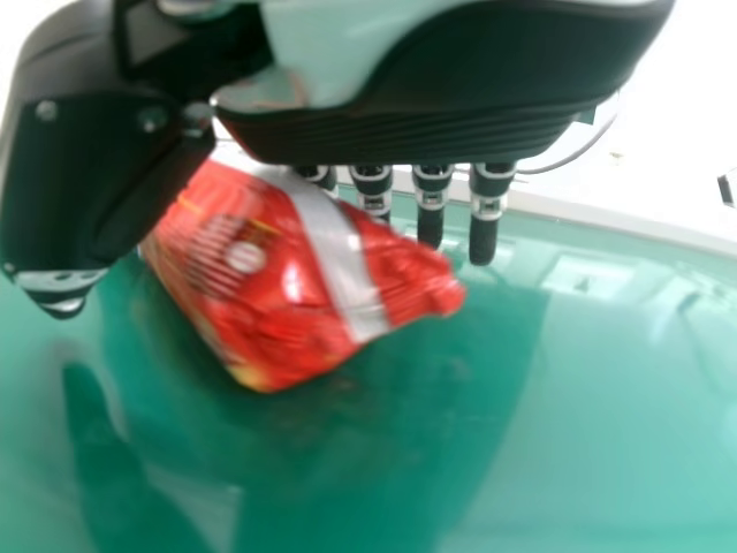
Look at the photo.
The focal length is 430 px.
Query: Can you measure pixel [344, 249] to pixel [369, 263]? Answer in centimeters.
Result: 0.9 cm
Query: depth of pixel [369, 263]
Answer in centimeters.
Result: 13.3 cm
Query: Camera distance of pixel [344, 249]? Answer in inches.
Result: 5.2 in
